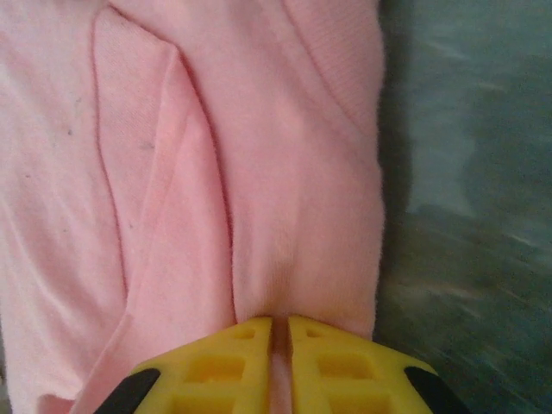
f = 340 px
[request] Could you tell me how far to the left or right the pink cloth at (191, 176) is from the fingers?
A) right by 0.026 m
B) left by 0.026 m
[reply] B)
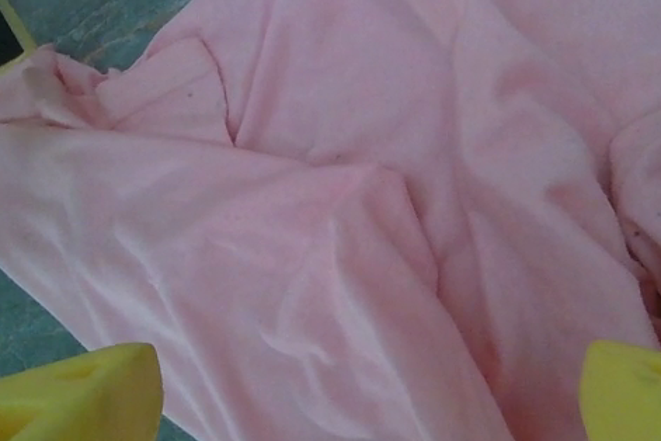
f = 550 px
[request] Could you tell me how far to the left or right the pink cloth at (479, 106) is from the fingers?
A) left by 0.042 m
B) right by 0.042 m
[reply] B)
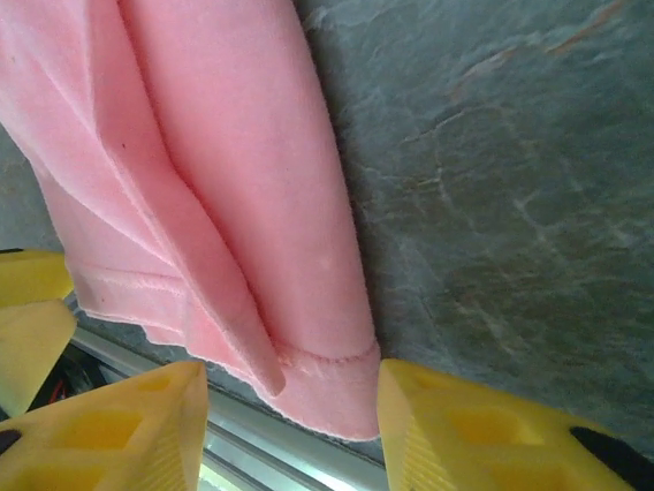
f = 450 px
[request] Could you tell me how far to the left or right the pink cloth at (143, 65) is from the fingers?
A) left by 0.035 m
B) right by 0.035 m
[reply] A)
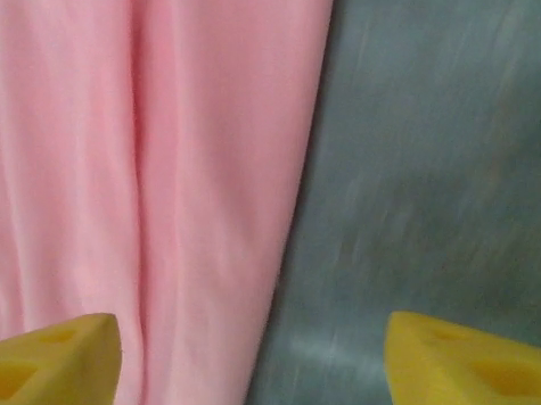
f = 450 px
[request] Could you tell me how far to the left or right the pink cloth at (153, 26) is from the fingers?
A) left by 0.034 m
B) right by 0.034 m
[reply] A)
